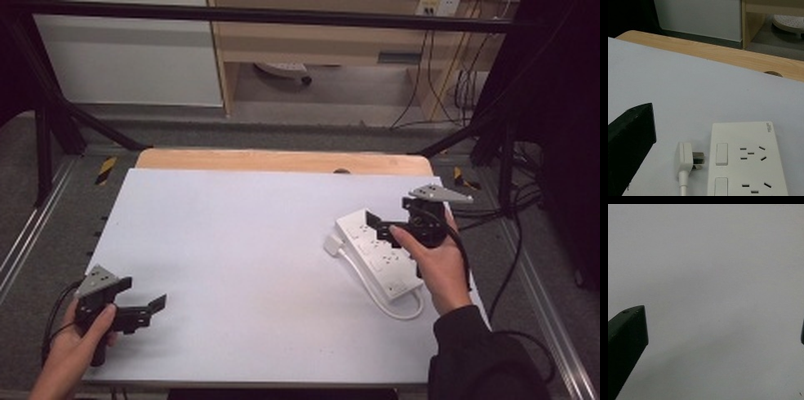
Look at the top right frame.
Q: whether the surface at (697, 86) is farther from the viewer than the plug at (685, 158)
A: yes
Q: camera to the strip at (745, 162) distance pls
A: Somewhere near 20.6 centimetres.
Q: checking depth order, the surface at (711, 174) or the surface at (657, 132) nearer the camera?
A: The surface at (711, 174) is the nearer one.
Q: I want to know how far the surface at (614, 81) is from the camera.
A: Looks like 40.5 centimetres.
Q: I need to know: is the surface at (675, 105) over 20 centimetres from the camera?
A: yes
Q: Find the depth of the surface at (779, 123).
A: It's about 26.5 centimetres away.
Q: Range to the surface at (663, 162)?
A: Maybe 24.9 centimetres.
